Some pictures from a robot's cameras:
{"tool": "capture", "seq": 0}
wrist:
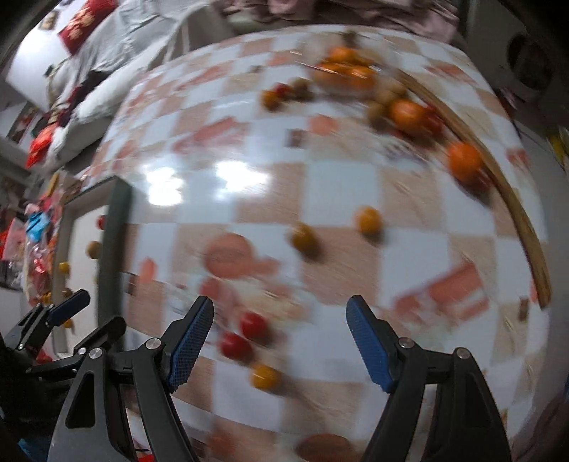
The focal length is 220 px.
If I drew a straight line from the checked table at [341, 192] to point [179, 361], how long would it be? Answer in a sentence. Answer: The checked table at [341, 192] and point [179, 361] sit about 172 millimeters from each other.
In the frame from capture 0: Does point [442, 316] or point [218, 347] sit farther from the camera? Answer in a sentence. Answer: As for point [442, 316] and point [218, 347], the farther away is point [218, 347].
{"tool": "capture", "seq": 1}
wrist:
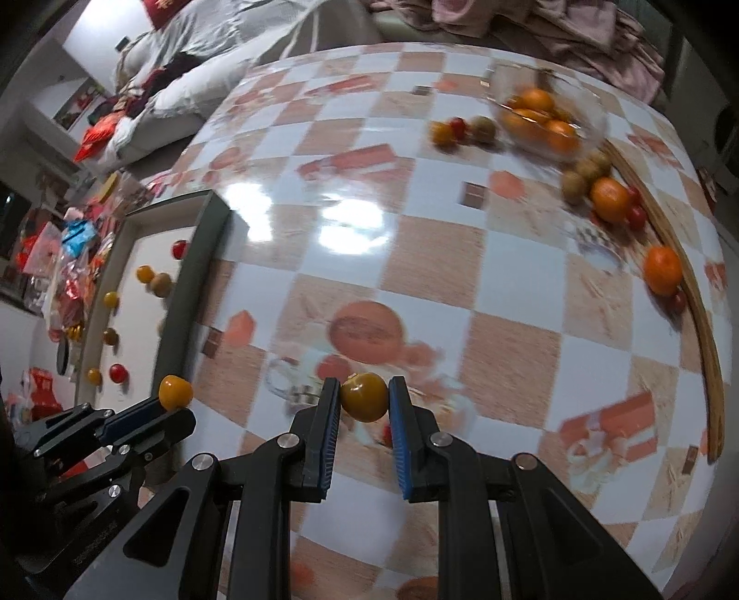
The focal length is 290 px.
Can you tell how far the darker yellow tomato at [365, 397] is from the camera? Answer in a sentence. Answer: The depth at the darker yellow tomato at [365, 397] is 114 millimeters.
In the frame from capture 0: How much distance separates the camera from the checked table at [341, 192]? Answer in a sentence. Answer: The distance from the camera to the checked table at [341, 192] is 183 millimeters.
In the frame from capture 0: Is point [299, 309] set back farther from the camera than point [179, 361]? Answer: yes
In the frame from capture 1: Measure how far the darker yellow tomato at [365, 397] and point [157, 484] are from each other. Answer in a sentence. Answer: The actual distance between the darker yellow tomato at [365, 397] and point [157, 484] is close to 246 millimeters.
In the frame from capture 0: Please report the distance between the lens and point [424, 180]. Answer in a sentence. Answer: Point [424, 180] appears at a camera distance of 166 millimeters.
